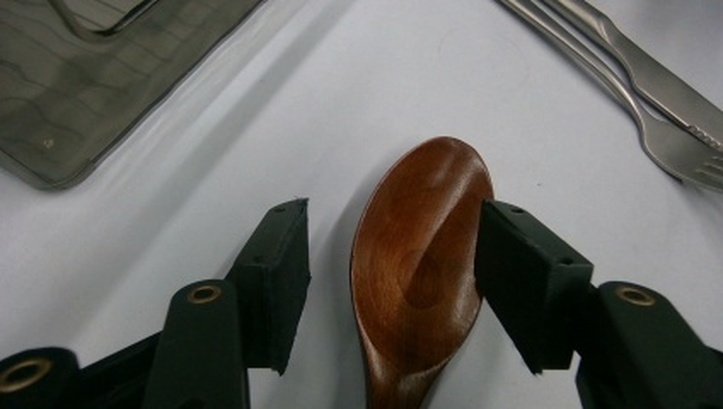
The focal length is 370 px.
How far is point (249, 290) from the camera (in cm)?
6.6
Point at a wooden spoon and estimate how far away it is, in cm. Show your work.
Pixel: (422, 264)
Opposite edges: (352, 267), (474, 279)
Size in the image = √((474 − 352)² + (279 − 267)²) = 123 px
Real size ≈ 3.1 cm
Distance from the camera = focal length × real size / size in the image = 370 × 3.1 / 123 = 9.3 cm
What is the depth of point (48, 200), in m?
0.112
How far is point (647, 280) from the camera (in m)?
0.122
